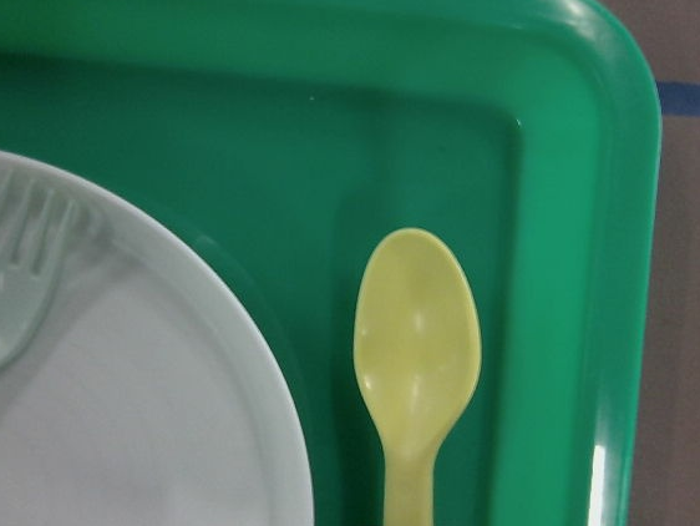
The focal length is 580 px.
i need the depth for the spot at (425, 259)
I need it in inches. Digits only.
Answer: 5.9
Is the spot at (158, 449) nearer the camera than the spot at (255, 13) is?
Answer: No.
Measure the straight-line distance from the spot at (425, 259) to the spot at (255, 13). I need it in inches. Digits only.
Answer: 2.9
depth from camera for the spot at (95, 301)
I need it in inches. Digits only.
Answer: 6.0
